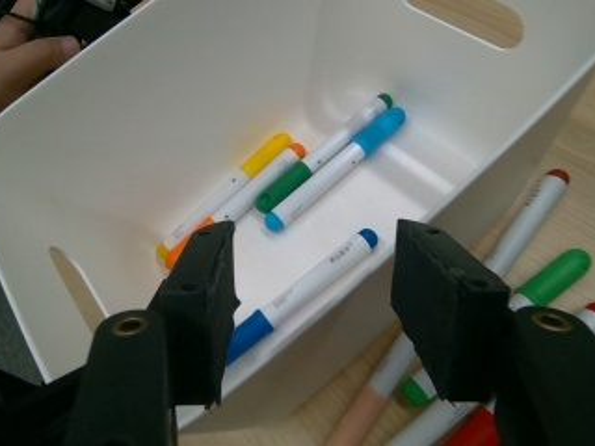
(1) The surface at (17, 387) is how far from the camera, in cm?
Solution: About 49 centimeters.
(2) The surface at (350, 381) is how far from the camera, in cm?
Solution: About 25 centimeters.
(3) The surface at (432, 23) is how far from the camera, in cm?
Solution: About 25 centimeters.
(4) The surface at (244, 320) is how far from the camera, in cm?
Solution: About 25 centimeters.
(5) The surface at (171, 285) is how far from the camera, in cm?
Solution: About 7 centimeters.
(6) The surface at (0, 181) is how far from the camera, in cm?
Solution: About 19 centimeters.
